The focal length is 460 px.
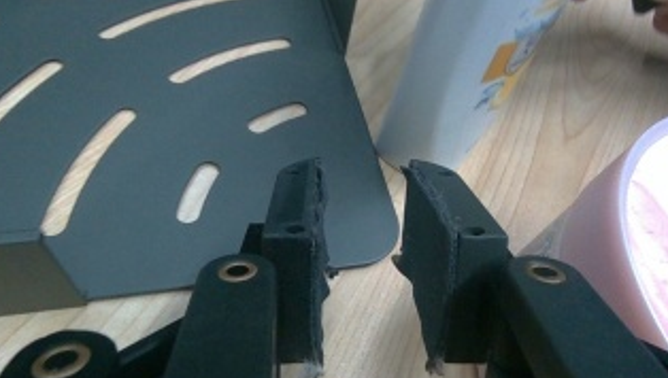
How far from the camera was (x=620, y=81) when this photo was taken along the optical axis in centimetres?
23.4

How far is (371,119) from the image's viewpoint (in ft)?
0.632

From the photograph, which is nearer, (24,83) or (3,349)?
(3,349)

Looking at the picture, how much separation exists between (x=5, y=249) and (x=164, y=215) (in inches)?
2.09

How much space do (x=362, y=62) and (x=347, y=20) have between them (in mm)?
21

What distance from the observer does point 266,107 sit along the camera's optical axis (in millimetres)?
186

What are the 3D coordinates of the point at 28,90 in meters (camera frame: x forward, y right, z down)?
(0.173, -0.118, -0.038)

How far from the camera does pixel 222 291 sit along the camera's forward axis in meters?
0.066

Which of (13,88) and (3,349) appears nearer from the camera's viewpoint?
(3,349)

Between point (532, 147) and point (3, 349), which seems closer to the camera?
point (3, 349)

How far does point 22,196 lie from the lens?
0.481ft

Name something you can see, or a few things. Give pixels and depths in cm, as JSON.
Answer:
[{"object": "dark slotted rack", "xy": [84, 111], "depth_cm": 17.0}, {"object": "white bottle", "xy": [492, 30], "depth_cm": 12.5}]

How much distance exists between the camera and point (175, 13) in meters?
0.210

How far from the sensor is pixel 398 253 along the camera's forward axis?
159 millimetres

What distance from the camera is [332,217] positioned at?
6.36 inches

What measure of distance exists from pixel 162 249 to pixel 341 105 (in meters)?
0.092

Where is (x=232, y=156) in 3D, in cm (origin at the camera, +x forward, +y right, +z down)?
(17.0, -3.7, -1.2)

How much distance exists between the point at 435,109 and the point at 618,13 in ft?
0.638
